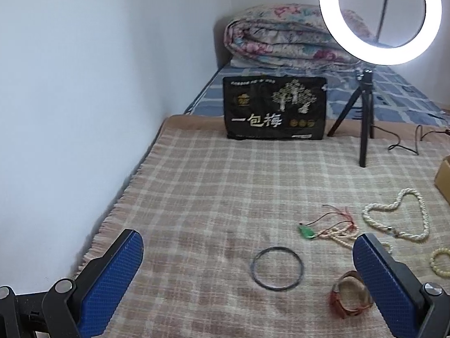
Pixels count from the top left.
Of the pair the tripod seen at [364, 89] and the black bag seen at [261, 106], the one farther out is the black bag.
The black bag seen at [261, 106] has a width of 0.142 m.
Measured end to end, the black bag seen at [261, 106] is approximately 0.234 m.
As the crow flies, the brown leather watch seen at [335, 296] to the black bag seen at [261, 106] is 0.420 m.
